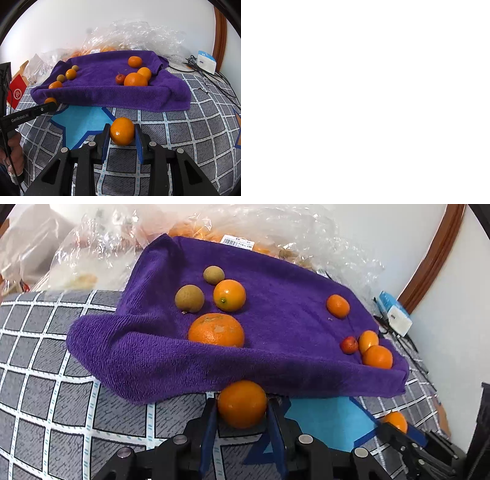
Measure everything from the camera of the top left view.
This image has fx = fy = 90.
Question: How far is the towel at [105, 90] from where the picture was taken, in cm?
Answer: About 14.7 cm.

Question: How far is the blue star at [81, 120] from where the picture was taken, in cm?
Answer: About 15.1 cm.

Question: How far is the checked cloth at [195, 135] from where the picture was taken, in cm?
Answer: About 10.4 cm.

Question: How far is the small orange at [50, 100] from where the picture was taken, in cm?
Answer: About 15.9 cm.

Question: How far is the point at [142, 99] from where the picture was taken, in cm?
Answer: About 14.3 cm.

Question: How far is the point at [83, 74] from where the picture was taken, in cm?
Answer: About 25.1 cm.

